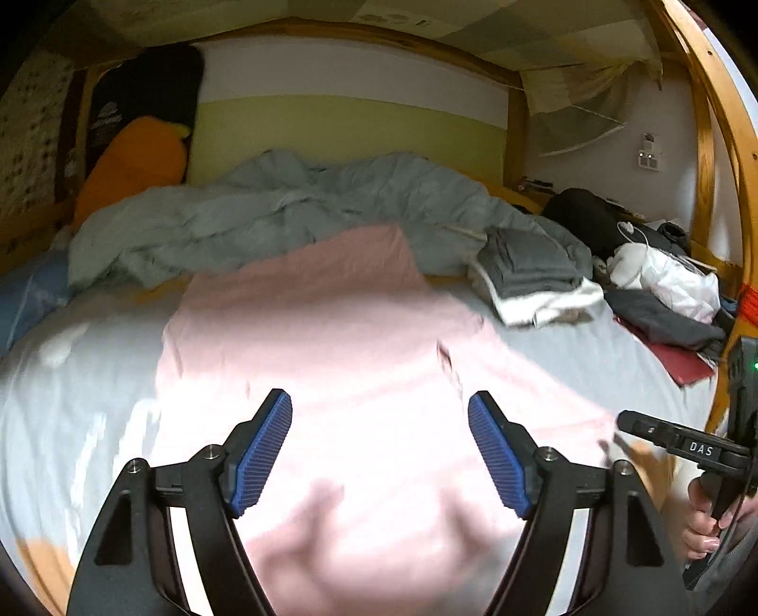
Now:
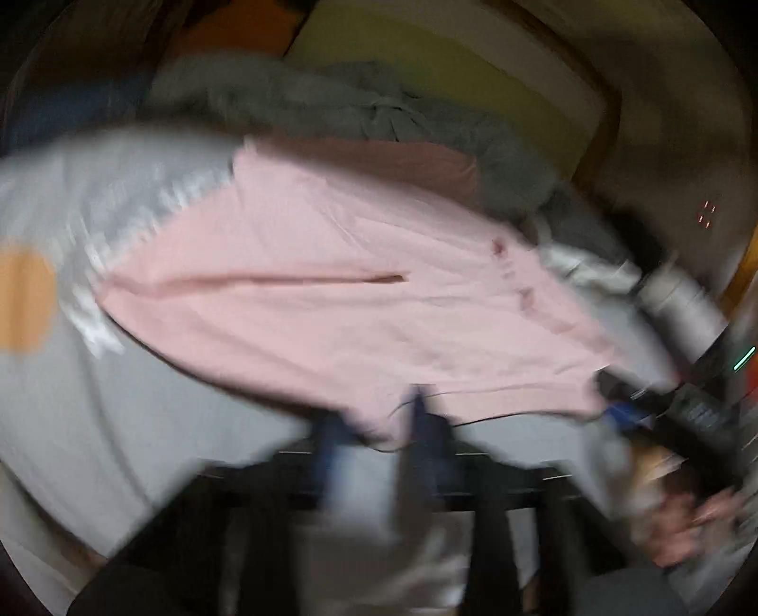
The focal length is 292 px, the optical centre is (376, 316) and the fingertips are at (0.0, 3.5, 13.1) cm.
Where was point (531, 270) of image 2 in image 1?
[484, 360]
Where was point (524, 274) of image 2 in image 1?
[476, 376]
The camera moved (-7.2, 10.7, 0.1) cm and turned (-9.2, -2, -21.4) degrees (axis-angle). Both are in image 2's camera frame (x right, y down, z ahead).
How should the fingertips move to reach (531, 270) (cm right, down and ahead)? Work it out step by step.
Same point in image 1: (484, 360)
Lens distortion: too large to triangulate
Depth ≈ 30.6 cm
Right of the camera ≈ 18.3 cm
Down from the camera ≈ -5.4 cm
From the fingertips = (right, down, depth) − fingertips = (18.3, -5.4, 30.6) − (0.0, 3.5, 13.1) = (18.3, -8.9, 17.5) cm
Between the fingers? no
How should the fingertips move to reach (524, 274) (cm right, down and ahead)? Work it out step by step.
Same point in image 1: (476, 376)
Lens distortion: too large to triangulate
Depth ≈ 28.7 cm
Right of the camera ≈ 16.1 cm
Down from the camera ≈ -4.6 cm
From the fingertips = (right, down, depth) − fingertips = (16.1, -4.6, 28.7) − (0.0, 3.5, 13.1) = (16.1, -8.1, 15.6) cm
Between the fingers? no
